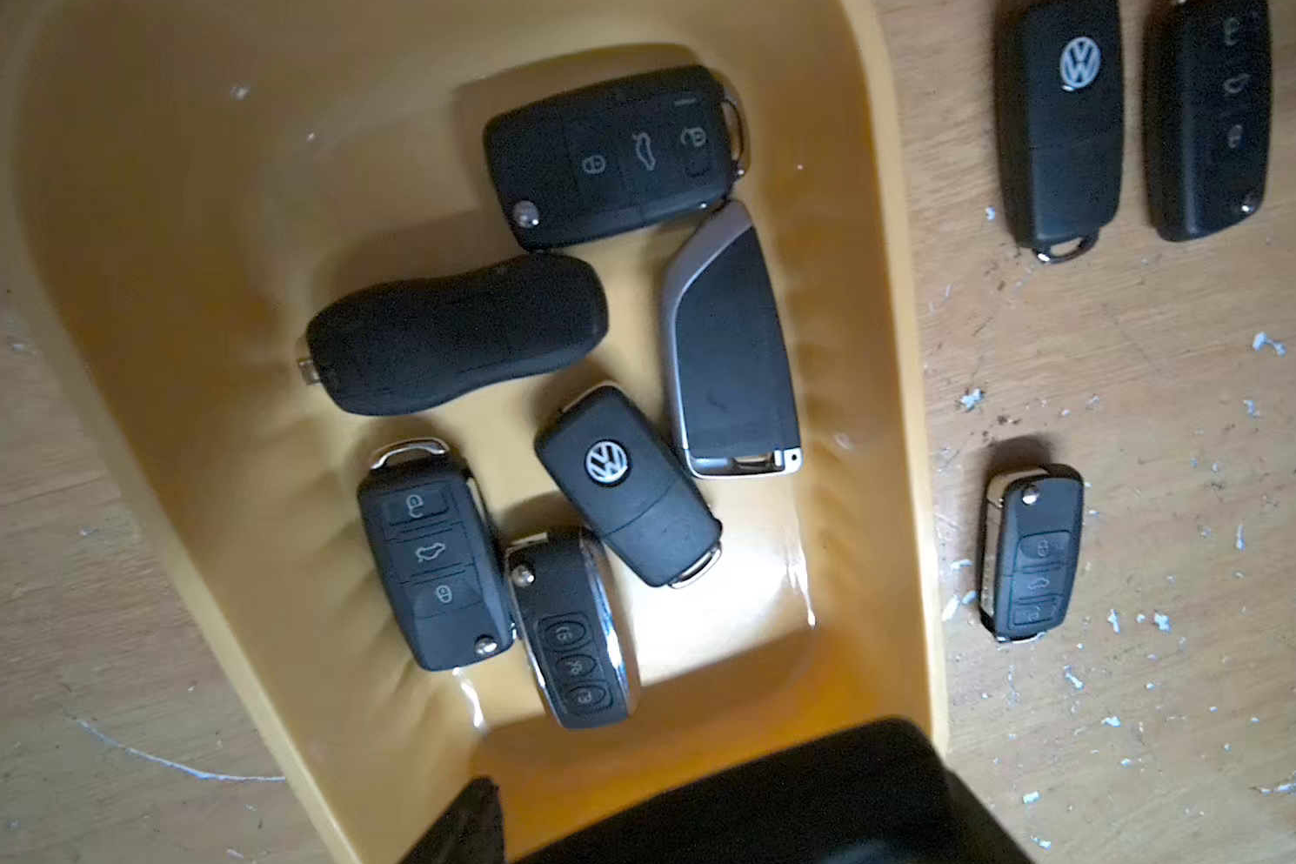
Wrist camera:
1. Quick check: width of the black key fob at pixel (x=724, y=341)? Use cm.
about 3.6 cm
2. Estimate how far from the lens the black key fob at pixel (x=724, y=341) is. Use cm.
about 17.6 cm
